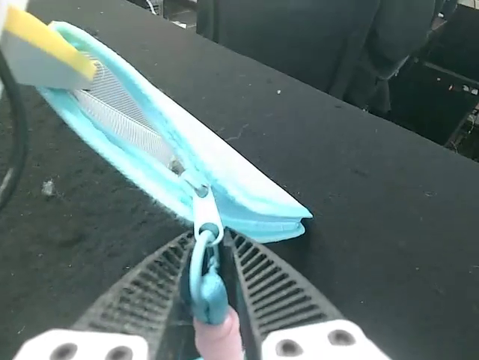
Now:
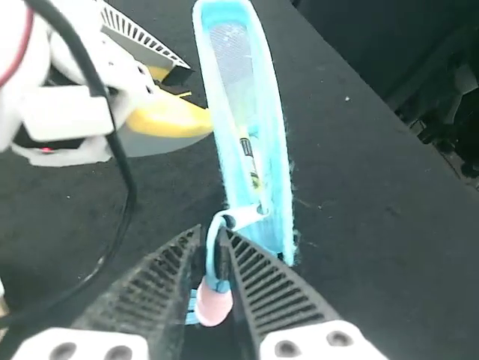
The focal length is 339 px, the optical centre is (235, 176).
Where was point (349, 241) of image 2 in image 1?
[327, 211]
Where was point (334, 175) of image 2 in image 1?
[289, 157]
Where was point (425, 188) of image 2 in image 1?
[383, 146]
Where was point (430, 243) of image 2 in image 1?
[409, 191]
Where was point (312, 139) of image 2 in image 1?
[256, 131]
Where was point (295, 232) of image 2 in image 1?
hidden
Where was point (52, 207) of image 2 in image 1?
out of view
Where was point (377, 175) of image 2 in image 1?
[331, 146]
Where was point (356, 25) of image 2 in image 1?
[269, 46]
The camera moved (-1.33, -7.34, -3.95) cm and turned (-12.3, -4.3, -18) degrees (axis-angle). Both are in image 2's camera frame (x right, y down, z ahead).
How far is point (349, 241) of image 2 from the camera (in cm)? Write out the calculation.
Same point in image 1: (327, 211)
Lens distortion: small
With the camera's turn undone = (327, 211) rotated by (12.3, 4.3, 18) degrees = (349, 170)
Parallax in y = 170 − 241 = -71 px
Pixels from centre = 170 − 176 = -6 px
Depth = (focal length × move down − pixels from centre × move ahead) / parallax = (339 × (-7.34) − (-6) × (-3.95)) / (-71) = (-2488.26 − 23.7) / (-71) = -2511.96 / (-71) = 35.4 cm
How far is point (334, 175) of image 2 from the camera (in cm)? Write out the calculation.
Same point in image 1: (289, 157)
Lens distortion: small
With the camera's turn undone = (289, 157) rotated by (12.3, 4.3, 18) degrees = (332, 105)
Parallax in y = 105 − 175 = -70 px
Pixels from centre = 105 − 176 = -71 px
Depth = (focal length × move down − pixels from centre × move ahead) / parallax = (339 × (-7.34) − (-71) × (-3.95)) / (-70) = (-2488.26 − 280.45) / (-70) = -2768.71 / (-70) = 39.6 cm
